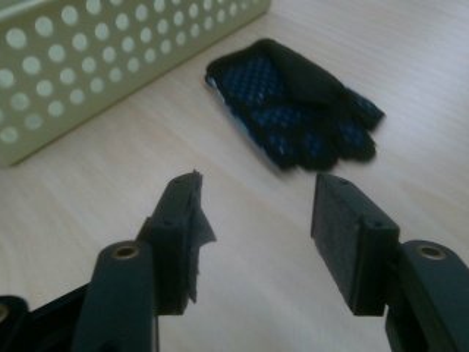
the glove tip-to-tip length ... 13.1 cm
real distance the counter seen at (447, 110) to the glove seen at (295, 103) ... 11.2 cm
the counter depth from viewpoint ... 22.7 cm
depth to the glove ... 22.0 cm
